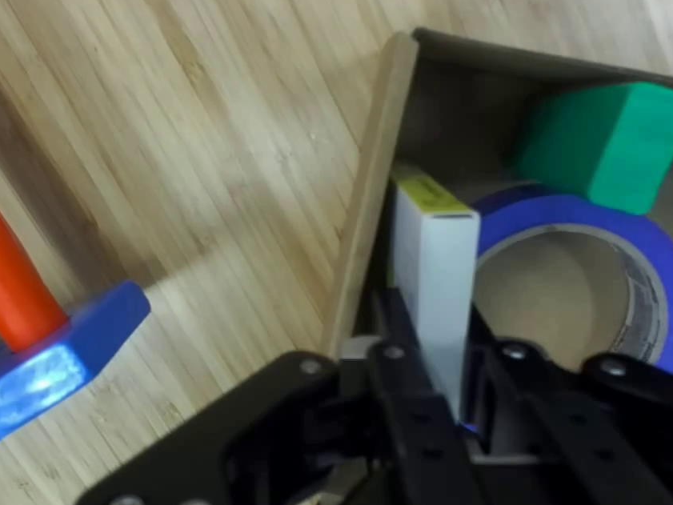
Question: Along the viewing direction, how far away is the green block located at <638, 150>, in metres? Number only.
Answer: 0.164

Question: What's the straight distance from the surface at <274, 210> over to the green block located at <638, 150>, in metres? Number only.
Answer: 0.133

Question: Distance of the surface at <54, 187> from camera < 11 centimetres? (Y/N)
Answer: N

